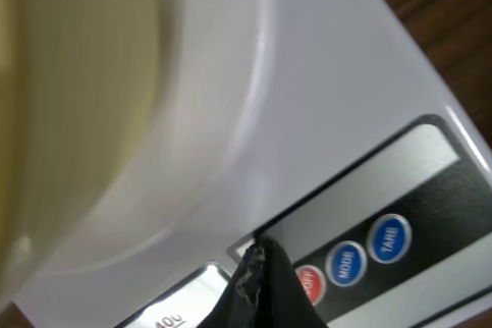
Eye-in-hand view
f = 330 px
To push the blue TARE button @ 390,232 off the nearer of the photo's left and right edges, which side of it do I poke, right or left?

Left

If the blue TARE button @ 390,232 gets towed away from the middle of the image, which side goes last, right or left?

Left

